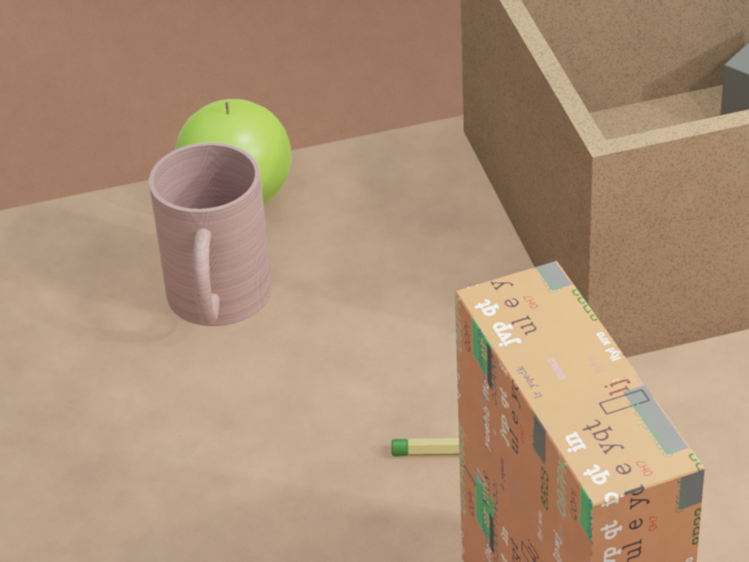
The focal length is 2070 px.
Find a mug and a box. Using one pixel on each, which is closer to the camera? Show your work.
Mug: pixel (214, 240), depth ≈ 131.4 cm
Box: pixel (562, 435), depth ≈ 98.3 cm
Compare the depths: 98.3 < 131.4
Closer to the camera: box
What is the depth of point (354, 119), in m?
2.98
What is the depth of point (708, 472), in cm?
124.5
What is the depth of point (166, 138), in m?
2.96
